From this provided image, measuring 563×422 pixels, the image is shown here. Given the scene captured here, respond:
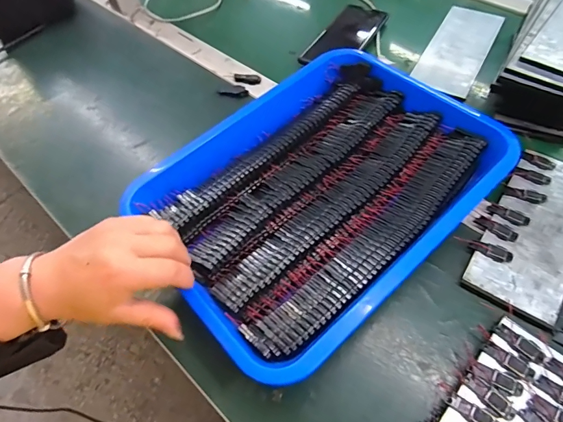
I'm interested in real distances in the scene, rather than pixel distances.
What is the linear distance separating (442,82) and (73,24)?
638mm

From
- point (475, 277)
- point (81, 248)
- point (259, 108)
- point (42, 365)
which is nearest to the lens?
point (81, 248)

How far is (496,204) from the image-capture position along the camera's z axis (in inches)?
16.08

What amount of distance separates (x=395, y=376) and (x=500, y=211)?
0.205m

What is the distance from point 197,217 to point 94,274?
0.462 feet

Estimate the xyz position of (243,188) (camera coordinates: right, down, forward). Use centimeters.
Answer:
(-4.2, -2.5, 42.6)

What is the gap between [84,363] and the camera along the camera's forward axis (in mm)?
1127

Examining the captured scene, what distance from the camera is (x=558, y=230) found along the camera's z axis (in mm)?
389

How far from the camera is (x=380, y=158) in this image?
0.424 metres

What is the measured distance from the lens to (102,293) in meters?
0.280

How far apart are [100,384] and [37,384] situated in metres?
0.202

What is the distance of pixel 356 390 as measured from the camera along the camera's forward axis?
13.00 inches

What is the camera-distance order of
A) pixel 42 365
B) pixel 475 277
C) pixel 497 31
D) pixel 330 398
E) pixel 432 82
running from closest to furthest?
pixel 330 398
pixel 475 277
pixel 432 82
pixel 497 31
pixel 42 365

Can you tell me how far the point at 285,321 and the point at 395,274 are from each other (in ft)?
0.340

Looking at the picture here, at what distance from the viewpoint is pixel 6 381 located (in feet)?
3.645

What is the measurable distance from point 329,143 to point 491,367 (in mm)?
265

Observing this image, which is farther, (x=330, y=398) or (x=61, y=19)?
(x=61, y=19)

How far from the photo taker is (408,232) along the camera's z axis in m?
0.369

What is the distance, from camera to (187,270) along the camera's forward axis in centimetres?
30.9

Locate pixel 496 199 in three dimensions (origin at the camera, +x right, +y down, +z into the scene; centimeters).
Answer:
(22.9, -1.2, 41.6)

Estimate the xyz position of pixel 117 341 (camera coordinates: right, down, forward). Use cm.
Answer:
(-49.6, 39.4, 114.9)

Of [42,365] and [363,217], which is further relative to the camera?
[42,365]
